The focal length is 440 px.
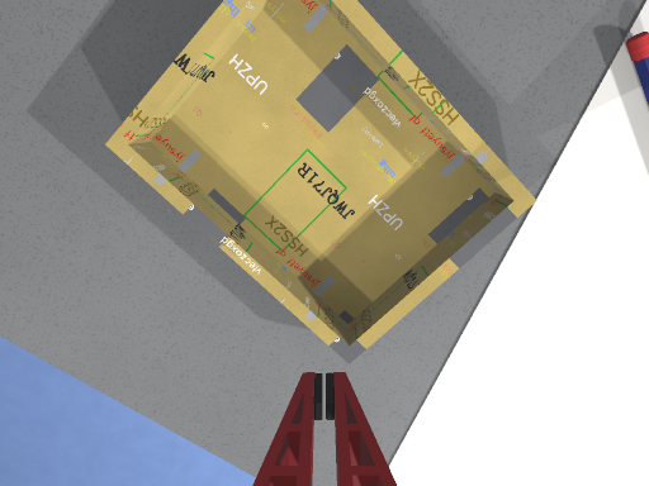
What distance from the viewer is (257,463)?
0.940ft

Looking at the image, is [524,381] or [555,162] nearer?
[555,162]

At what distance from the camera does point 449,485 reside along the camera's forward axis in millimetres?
287

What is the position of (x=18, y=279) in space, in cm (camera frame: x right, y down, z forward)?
(-17.8, 2.1, 25.5)

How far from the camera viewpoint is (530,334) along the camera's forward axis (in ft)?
0.84

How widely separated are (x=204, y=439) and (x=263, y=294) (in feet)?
0.36

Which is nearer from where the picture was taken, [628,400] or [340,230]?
[340,230]

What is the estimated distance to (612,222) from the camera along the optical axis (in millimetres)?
237

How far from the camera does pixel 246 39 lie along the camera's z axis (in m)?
0.21

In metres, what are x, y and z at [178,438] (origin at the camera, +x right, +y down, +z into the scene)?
(-0.452, 0.605, 1.350)

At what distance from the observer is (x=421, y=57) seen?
0.714ft

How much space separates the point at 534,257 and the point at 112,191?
0.24 m

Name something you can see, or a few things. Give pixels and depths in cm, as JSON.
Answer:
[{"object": "tray", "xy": [320, 163], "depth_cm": 23.0}]

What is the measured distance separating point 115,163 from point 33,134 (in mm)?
45

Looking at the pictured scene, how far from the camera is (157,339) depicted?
0.864 feet

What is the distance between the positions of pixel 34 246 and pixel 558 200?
292 mm

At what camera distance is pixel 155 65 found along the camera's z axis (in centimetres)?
22.1

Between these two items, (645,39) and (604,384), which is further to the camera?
(604,384)
